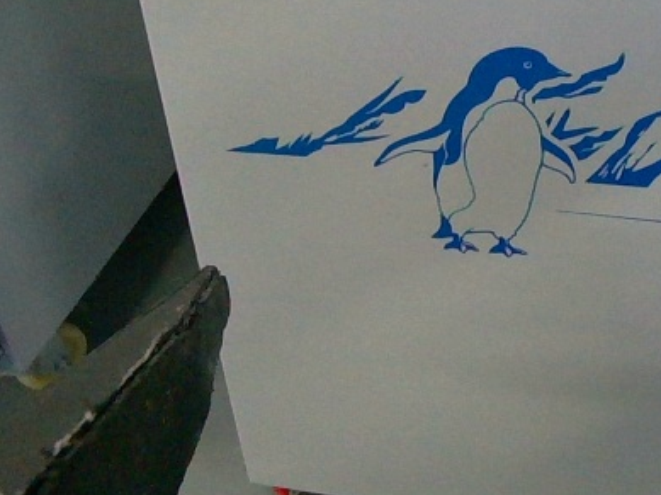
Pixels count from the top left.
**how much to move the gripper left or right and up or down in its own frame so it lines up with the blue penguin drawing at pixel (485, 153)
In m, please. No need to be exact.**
right: 0.02 metres and down: 0.11 metres

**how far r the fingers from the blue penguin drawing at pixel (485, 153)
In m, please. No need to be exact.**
roughly 0.26 metres

